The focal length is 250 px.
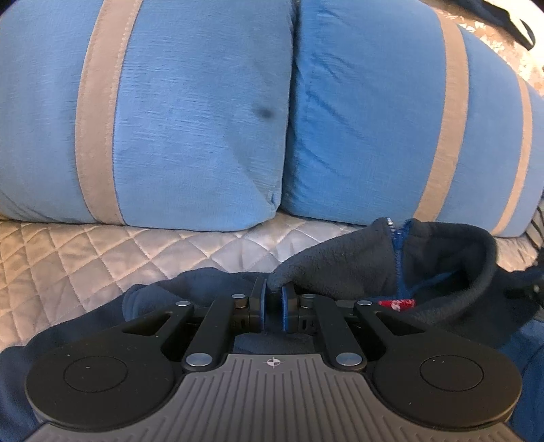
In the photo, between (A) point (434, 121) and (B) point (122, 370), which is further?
(A) point (434, 121)

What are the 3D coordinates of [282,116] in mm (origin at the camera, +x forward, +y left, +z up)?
(213, -9, 100)

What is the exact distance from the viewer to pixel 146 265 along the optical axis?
0.201m

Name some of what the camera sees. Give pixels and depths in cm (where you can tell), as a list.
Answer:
- dark navy fleece jacket [425,269]
- quilted silver bedcover [85,255]: 19.3 cm

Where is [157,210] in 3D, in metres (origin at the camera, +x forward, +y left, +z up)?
(0.219, 0.108, 0.015)

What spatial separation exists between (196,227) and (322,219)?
5.24 inches

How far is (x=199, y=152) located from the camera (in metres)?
0.192

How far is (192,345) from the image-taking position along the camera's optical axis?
0.064 m

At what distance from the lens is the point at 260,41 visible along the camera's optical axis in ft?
0.576

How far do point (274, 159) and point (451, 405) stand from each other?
22.0cm

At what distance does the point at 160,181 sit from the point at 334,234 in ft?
0.579

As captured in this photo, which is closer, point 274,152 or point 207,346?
point 207,346

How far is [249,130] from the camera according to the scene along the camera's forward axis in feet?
0.654

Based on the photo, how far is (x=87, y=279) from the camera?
175 millimetres

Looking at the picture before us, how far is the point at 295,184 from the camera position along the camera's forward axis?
0.245 metres

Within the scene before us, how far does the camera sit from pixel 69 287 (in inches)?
6.48

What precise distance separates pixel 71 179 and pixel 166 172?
0.100 meters

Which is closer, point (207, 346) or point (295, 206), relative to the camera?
point (207, 346)
